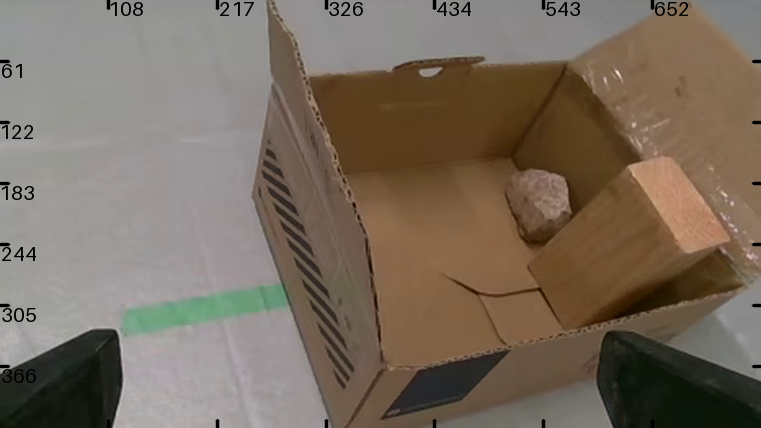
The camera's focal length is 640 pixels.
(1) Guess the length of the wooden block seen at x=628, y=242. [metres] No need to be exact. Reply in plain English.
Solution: Somewhere around 0.11m.
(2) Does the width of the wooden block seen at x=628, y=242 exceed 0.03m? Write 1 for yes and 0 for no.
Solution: 1
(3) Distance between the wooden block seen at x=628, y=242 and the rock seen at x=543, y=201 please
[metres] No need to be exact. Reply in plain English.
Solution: The distance is about 0.09m.
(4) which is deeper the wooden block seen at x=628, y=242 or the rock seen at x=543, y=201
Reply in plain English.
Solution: I'd go with the rock.
